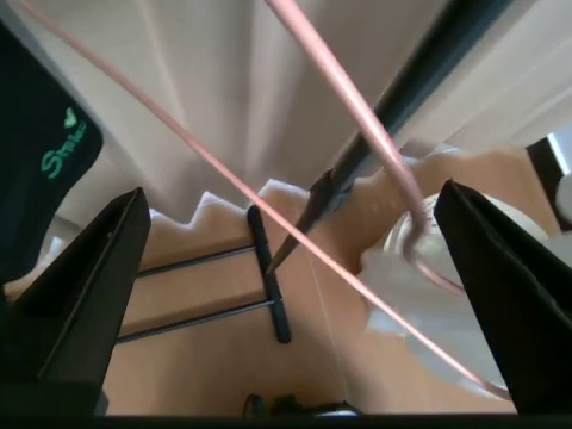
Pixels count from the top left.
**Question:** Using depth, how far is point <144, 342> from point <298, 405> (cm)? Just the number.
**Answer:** 46.5

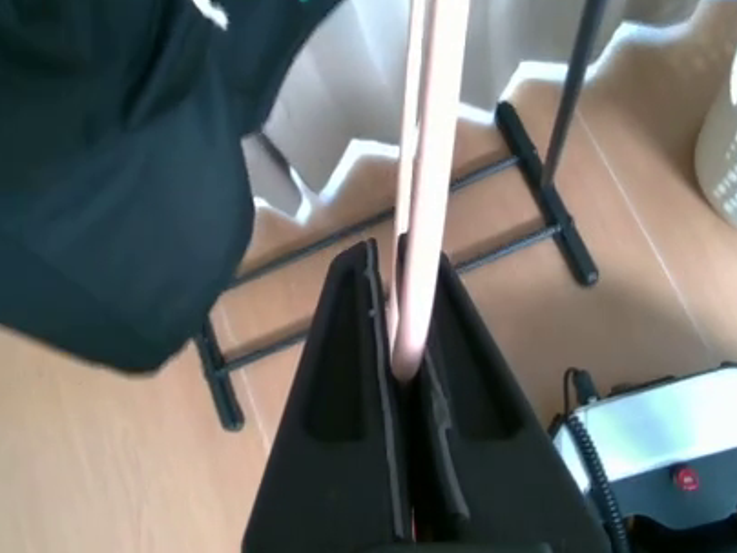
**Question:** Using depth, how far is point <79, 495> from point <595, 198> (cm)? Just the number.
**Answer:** 125.9

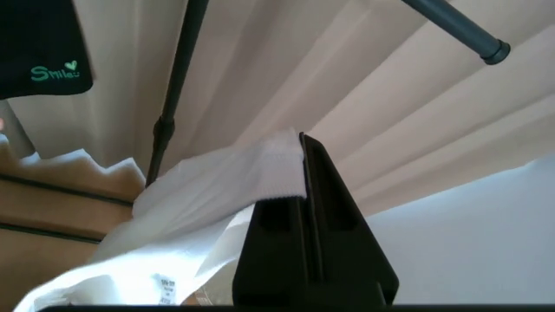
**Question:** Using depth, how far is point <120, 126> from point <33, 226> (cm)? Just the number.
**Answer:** 48.9

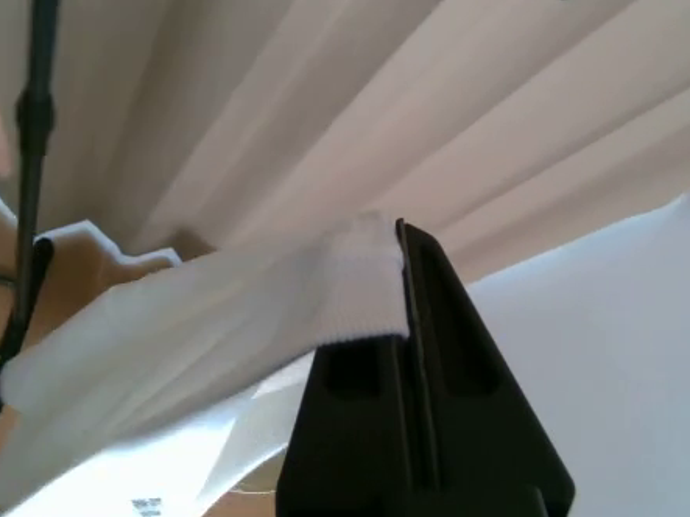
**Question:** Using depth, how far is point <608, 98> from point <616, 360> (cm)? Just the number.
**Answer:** 49.4

